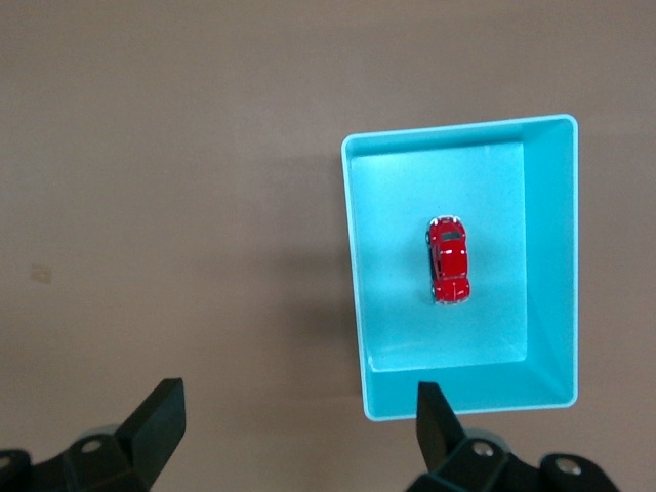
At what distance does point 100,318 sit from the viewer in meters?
0.544

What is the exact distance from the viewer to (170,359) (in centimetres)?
55.0

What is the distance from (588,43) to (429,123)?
213 mm

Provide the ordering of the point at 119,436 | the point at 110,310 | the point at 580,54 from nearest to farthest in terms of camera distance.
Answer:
1. the point at 119,436
2. the point at 580,54
3. the point at 110,310

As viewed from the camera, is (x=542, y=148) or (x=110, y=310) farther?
(x=110, y=310)

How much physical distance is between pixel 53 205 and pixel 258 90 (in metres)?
0.314

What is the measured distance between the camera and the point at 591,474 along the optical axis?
93 millimetres

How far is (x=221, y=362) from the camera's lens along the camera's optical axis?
0.549m

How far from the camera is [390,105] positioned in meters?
0.497

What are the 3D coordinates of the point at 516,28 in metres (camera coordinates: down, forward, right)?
(-0.268, 0.480, 0.227)

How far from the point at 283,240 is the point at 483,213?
0.262 meters

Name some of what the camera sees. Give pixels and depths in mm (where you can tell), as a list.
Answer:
- toy (448, 260): 483 mm
- box (353, 277)

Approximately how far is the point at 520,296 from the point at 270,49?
453 mm

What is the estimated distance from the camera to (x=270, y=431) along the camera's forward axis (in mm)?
561

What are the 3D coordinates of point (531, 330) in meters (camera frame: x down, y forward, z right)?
(0.109, 0.518, 0.264)

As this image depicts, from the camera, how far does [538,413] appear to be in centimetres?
54.8

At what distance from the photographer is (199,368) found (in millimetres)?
551
